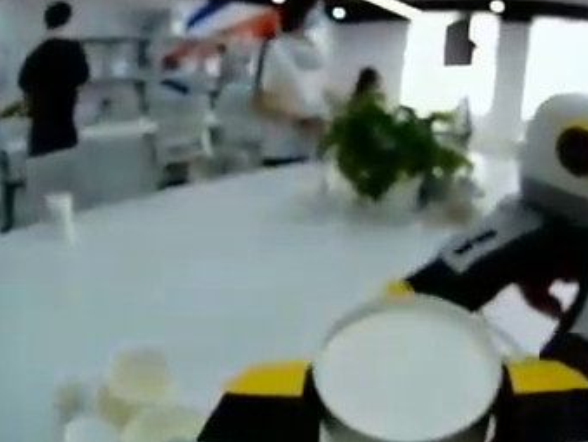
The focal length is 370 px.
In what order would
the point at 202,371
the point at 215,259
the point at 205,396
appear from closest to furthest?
the point at 205,396, the point at 202,371, the point at 215,259

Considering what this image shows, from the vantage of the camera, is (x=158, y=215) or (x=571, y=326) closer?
(x=571, y=326)

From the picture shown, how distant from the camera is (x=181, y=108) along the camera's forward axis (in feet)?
9.601

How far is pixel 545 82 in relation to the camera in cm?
404.7

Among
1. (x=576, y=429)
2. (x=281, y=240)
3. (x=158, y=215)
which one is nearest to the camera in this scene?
(x=576, y=429)

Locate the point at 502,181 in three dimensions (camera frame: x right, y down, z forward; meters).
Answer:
(0.779, -0.150, 1.232)

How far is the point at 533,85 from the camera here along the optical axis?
4.201m

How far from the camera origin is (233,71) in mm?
3891

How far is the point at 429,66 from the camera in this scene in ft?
17.580

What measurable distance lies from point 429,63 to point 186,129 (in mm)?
4294

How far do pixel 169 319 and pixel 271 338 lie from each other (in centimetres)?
16.2

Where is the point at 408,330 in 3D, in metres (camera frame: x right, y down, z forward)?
(0.032, 0.032, 0.100)

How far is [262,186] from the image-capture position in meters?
1.203

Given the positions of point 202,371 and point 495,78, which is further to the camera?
point 495,78

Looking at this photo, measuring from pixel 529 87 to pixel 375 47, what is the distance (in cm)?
278.5

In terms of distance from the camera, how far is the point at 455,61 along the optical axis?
6.574ft

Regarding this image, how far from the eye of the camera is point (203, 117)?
3.043 metres

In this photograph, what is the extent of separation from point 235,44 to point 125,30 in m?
1.818

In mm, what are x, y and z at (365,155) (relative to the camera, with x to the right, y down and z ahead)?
(164, -154, 842)

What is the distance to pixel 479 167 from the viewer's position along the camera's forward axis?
146.4 centimetres

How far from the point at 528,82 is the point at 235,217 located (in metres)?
5.174

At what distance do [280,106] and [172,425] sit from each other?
4.959ft
